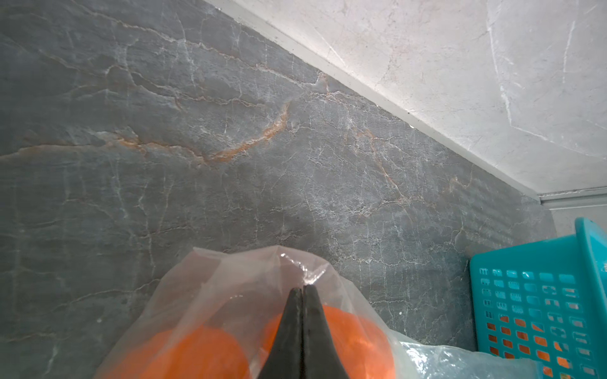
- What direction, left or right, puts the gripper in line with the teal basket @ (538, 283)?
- Aligning the TCP with the teal basket @ (538, 283) requires a shift to the right.
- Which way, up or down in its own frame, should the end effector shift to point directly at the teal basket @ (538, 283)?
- To aim directly at the teal basket @ (538, 283), the end effector must shift, in its own frame, down.
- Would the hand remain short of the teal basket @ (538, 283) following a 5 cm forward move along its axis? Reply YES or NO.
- YES
